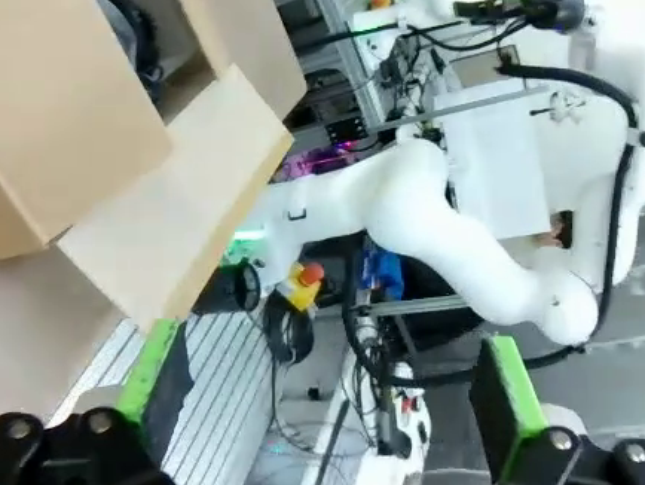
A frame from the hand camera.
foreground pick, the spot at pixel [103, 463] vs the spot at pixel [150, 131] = The spot at pixel [103, 463].
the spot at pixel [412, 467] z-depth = 134.7 cm.
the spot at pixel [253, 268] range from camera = 88.4 cm.
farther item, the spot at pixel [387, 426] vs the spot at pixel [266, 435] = The spot at pixel [387, 426].
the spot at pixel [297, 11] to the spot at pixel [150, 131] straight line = 200.2 cm.
